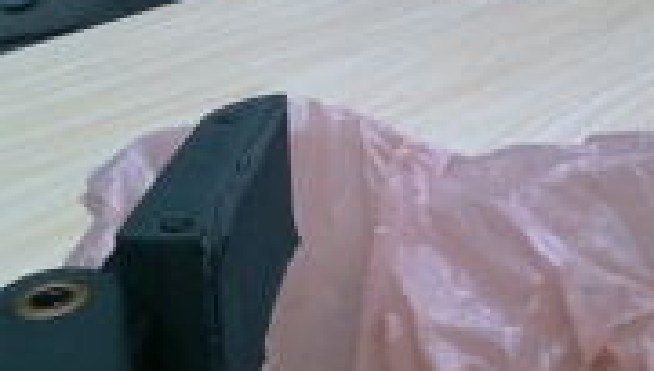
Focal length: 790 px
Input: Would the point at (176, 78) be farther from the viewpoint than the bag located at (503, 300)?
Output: yes
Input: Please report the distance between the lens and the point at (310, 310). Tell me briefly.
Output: Somewhere near 271mm.
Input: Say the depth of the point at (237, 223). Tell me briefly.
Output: I'd say 83mm.
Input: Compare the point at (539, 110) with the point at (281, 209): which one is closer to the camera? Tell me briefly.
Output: The point at (281, 209) is closest.
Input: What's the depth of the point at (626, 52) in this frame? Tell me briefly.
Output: 493mm.
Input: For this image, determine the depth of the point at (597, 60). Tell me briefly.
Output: 489mm from the camera.
